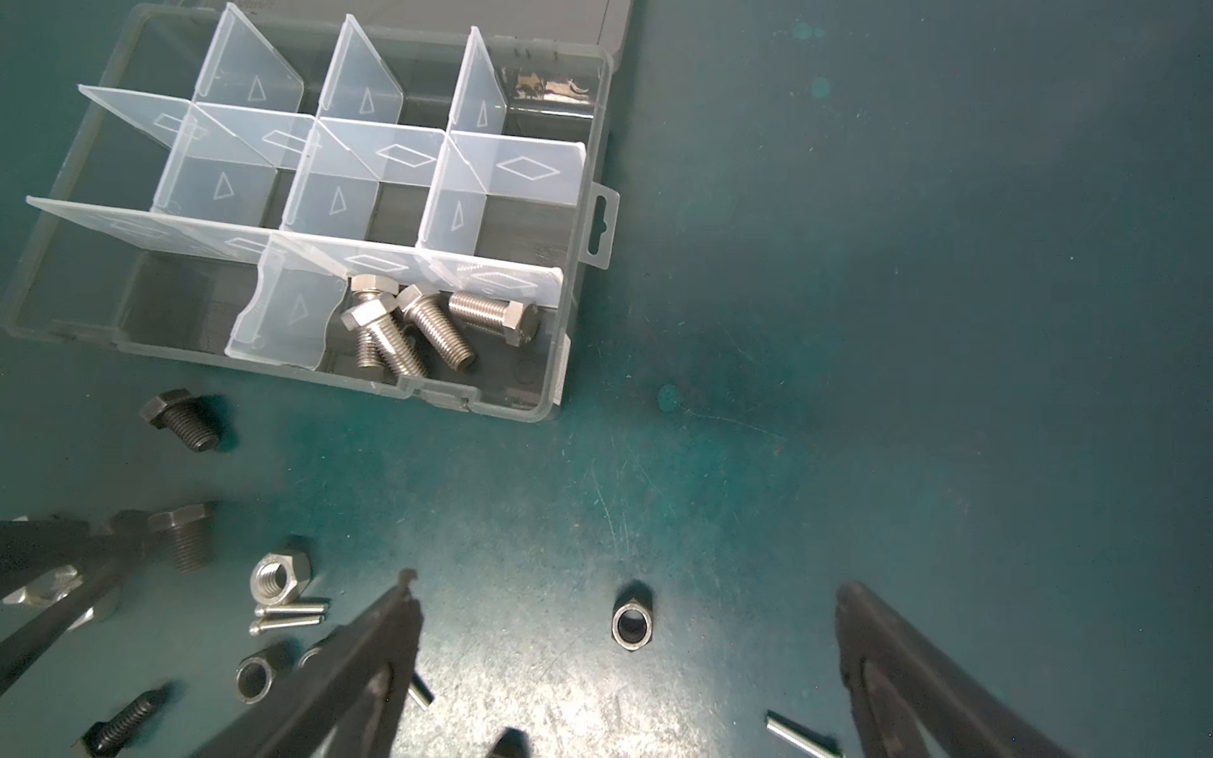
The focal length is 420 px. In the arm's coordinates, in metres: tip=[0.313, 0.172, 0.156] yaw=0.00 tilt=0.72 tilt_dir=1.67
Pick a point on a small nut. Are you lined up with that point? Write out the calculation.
Small nut: pixel (633, 627)
Going straight down, the gripper lands at: (641, 530)
Error right in the image ≈ -0.005 m
Error up in the image ≈ -0.045 m
Image right, in the arm's axes = (cos(yaw), sin(yaw)) = (cos(0.00), sin(0.00)) = (1.000, 0.000)
Image up, in the arm's axes = (-sin(yaw), cos(yaw)) = (0.000, 1.000)
Move = error right × image right + error up × image up = -0.005 × (1.000, 0.000) + (-0.045) × (0.000, 1.000) = (-0.005, -0.045) m
New position = tip + move = (0.313, 0.172) + (-0.005, -0.045) = (0.308, 0.127) m
Distance to move = √((-0.005)² + (-0.045)²) = 0.045 m
Lined up (within 0.02 m)? 0.045 ≥ 0.02, so no
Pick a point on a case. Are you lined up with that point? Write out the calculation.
Case: pixel (594, 131)
Going straight down, the gripper lands at: (641, 530)
Error right in the image ≈ -0.021 m
Error up in the image ≈ 0.198 m
Image right, in the arm's axes = (cos(yaw), sin(yaw)) = (cos(0.00), sin(0.00)) = (1.000, 0.000)
Image up, in the arm's axes = (-sin(yaw), cos(yaw)) = (0.000, 1.000)
Move = error right × image right + error up × image up = -0.021 × (1.000, 0.000) + 0.198 × (0.000, 1.000) = (-0.021, 0.198) m
New position = tip + move = (0.313, 0.172) + (-0.021, 0.198) = (0.292, 0.370) m
Distance to move = √((-0.021)² + 0.198²) = 0.199 m
Lined up (within 0.02 m)? 0.199 ≥ 0.02, so no
